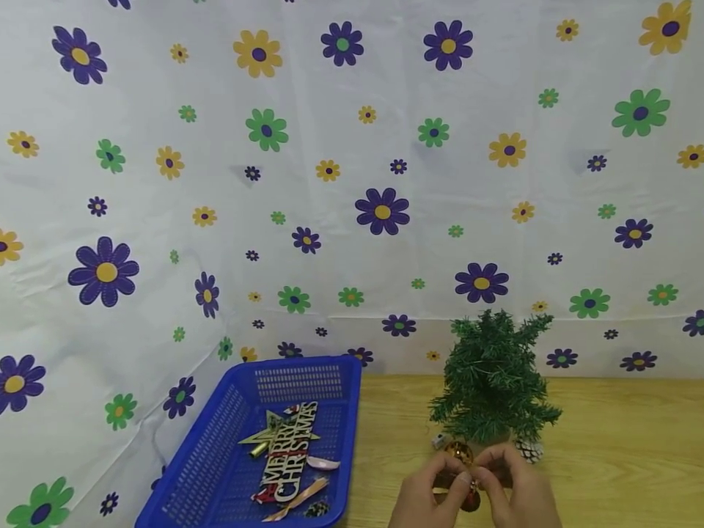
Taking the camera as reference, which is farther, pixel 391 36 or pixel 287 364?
pixel 287 364

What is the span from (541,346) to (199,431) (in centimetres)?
64.6

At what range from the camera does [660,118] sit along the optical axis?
48.7 centimetres

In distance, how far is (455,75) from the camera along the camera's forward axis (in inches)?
21.04

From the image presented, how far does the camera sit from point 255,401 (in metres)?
0.817

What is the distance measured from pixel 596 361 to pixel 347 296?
21.06 inches

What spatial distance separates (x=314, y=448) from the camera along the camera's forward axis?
69.8cm

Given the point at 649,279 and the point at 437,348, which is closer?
the point at 649,279

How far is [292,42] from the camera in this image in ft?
1.870

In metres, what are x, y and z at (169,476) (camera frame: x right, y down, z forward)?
(-0.258, 0.340, 0.591)

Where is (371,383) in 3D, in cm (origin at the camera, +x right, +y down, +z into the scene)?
(4.5, 29.6, 84.0)

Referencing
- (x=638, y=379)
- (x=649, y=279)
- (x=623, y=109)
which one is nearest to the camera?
(x=623, y=109)

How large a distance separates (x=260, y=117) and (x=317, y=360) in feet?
1.663

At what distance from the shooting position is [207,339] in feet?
2.399

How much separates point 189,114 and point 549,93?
1.887 feet

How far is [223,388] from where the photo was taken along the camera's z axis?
2.475 ft

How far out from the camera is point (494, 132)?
55.3cm

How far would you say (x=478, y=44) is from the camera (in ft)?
1.663

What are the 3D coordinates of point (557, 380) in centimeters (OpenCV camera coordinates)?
(43.9, 27.7, 74.4)

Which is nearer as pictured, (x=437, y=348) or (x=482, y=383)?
(x=482, y=383)

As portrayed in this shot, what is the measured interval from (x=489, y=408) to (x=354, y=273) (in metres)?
0.359

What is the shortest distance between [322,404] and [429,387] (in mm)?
228

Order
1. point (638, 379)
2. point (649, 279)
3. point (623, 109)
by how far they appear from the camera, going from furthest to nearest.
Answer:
point (638, 379) → point (649, 279) → point (623, 109)
